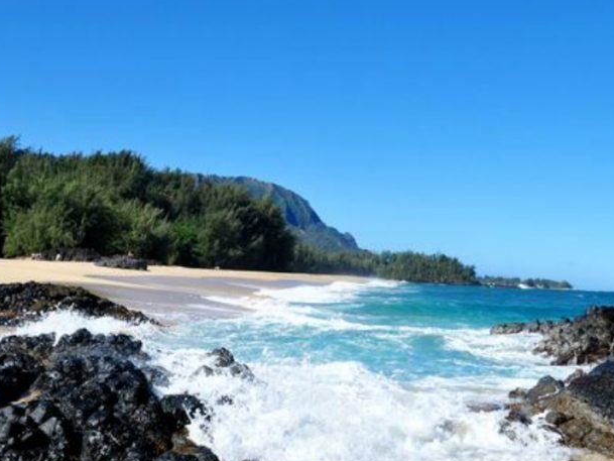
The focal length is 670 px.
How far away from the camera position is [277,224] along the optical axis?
2897 inches

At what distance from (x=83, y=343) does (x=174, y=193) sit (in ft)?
190

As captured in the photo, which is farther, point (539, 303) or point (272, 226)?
point (272, 226)

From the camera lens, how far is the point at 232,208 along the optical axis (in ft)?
224

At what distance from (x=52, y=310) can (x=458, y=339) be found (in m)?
11.6

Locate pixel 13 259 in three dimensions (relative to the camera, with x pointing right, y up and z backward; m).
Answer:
(-16.36, -1.68, -37.75)

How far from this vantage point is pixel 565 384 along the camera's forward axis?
11.8 metres

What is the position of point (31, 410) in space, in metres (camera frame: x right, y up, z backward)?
(-2.91, -1.91, -7.05)

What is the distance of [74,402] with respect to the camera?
7409mm

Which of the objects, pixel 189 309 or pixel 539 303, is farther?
pixel 539 303

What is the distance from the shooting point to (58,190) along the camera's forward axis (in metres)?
43.9

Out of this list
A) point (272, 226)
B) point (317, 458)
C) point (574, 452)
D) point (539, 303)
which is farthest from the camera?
point (272, 226)

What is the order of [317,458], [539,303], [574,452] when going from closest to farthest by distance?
[317,458]
[574,452]
[539,303]

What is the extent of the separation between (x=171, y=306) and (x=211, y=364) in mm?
11812

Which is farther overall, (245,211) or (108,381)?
(245,211)

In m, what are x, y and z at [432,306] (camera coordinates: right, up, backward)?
(6.99, -4.23, -36.85)

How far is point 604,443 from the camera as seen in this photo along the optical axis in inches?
336

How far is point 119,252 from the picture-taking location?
1909 inches

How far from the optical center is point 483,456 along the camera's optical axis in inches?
305

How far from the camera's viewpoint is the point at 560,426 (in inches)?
353

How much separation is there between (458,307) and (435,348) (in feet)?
72.4

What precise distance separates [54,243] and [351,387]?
115 feet

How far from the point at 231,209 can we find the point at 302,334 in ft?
168
